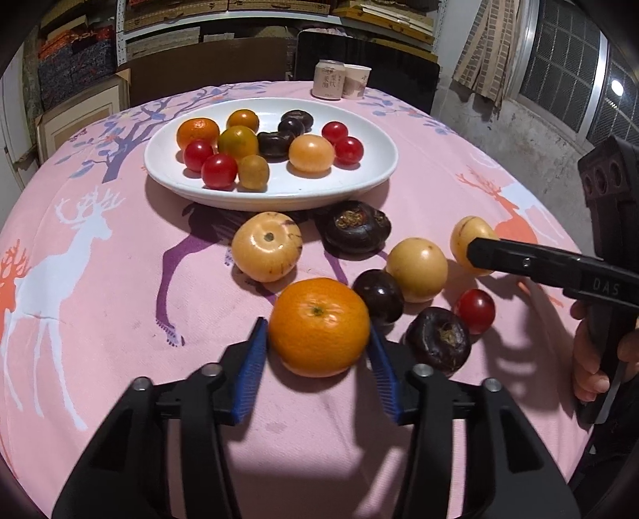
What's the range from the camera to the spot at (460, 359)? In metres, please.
0.109 metres
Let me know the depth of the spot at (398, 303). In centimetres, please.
12.4 centimetres
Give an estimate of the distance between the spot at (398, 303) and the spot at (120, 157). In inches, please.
14.1 inches
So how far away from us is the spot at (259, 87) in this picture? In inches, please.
17.9 inches
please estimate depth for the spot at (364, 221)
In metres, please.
0.163 metres
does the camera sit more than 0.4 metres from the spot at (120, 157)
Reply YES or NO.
NO
